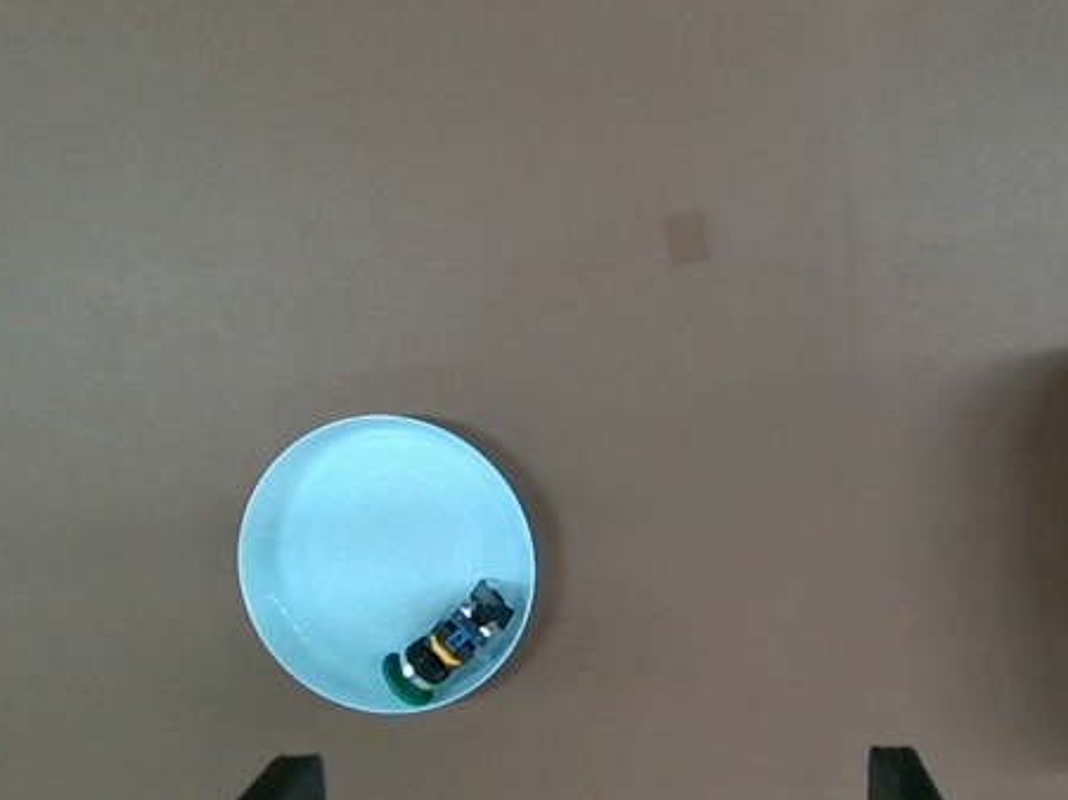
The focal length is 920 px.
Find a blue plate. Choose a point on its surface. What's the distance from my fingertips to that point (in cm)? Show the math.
Where the fingertips would meet: pixel (603, 766), depth ~ 16.4 cm
Blue plate: pixel (377, 517), depth ~ 57.0 cm
Ahead = object depth - fingertip depth = 57.0 - 16.4 = 40.6 cm
Right of the fingertips ~ -16.6 cm
Down from the fingertips ~ -0.2 cm
Distance = sqrt(ahead**2 + right**2 + down**2) = sqrt(40.6**2 + (-16.6)**2 + (-0.2)**2) = 43.9 cm
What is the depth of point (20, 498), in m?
0.590
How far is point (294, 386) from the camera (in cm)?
57.0
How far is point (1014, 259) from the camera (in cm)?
53.0
